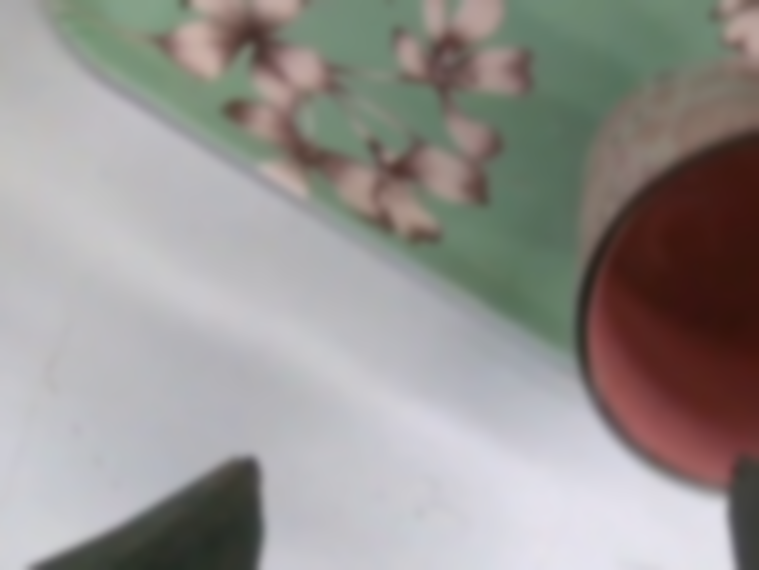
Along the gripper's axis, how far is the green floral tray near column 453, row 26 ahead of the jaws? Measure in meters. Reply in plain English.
Along the tool axis, the green floral tray near column 453, row 26 sits beyond the tool tip by 0.214m.
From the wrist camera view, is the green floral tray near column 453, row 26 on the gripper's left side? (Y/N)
Y
